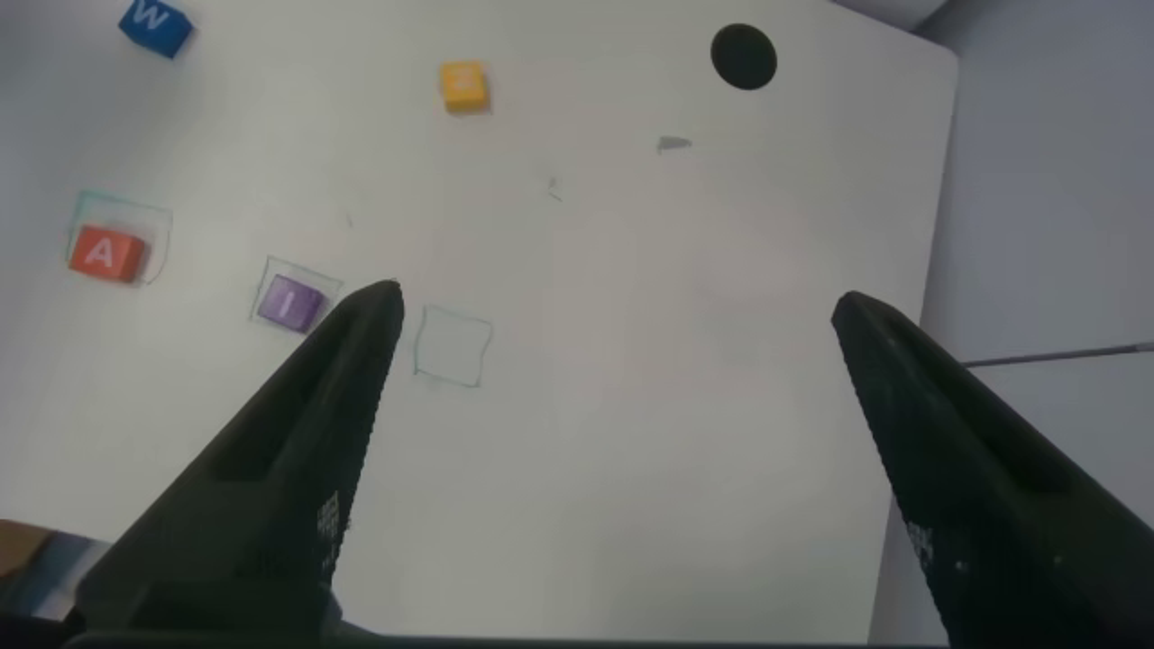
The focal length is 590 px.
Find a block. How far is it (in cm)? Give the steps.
Position in the image: (110, 251)
Edge pixels: (100, 276), (113, 231)
Size in the image = √((113 - 100)² + (276 - 231)²) = 47 px
Real size ≈ 3.0 cm
Depth = focal length · real size / size in the image = 590 · 3.0 / 47 = 37.7 cm
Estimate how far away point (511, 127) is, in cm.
44.3
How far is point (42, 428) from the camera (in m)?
0.36
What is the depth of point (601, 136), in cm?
45.6
